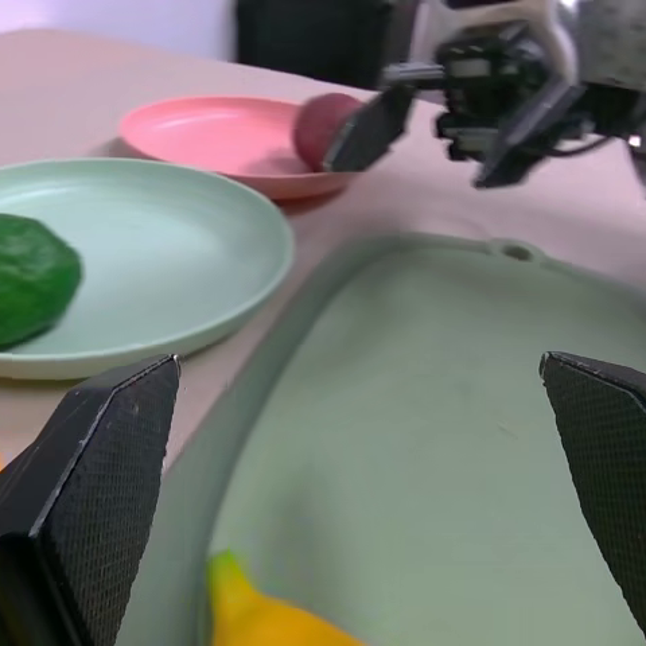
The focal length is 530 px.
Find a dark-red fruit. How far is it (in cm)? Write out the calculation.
Location: (322, 128)
Opposite edges: (300, 158), (339, 93)
Apparent size = sqrt((339 - 300)**2 + (158 - 93)**2) = 76 px
Actual size ~ 5.3 cm
Distance from the camera = focal length * actual size / apparent size = 530 * 5.3 / 76 = 37.0 cm
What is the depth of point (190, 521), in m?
0.158
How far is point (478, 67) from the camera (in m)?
0.242
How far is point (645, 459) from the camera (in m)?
0.070
